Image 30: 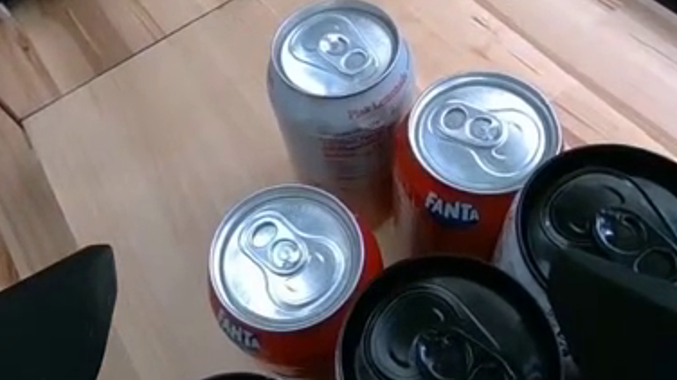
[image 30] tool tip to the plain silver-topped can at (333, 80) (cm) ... 14.4
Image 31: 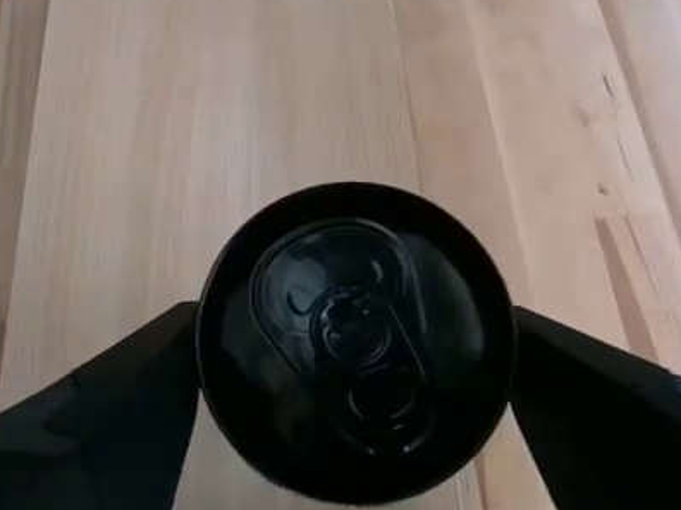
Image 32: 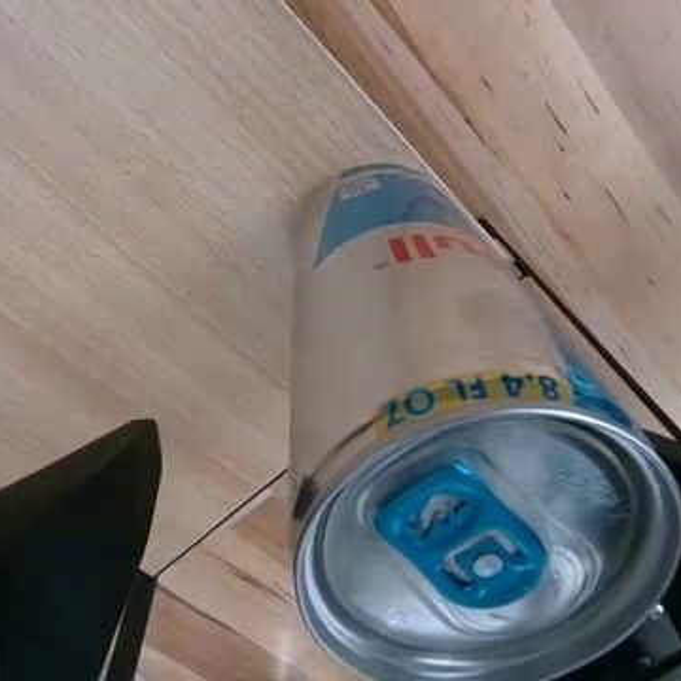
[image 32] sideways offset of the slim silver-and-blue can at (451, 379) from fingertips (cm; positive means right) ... 0.4
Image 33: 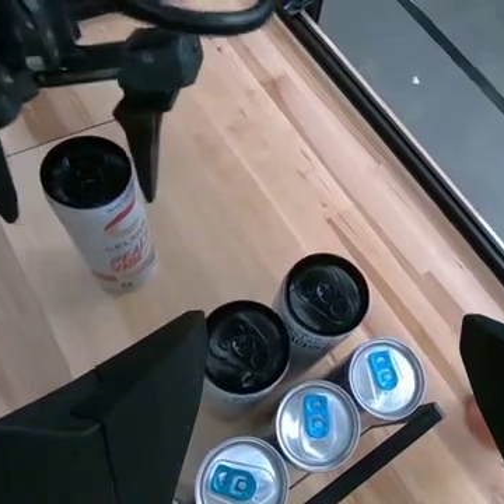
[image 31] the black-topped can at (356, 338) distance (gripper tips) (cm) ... 1.8
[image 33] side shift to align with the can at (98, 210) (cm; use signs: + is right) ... -13.8
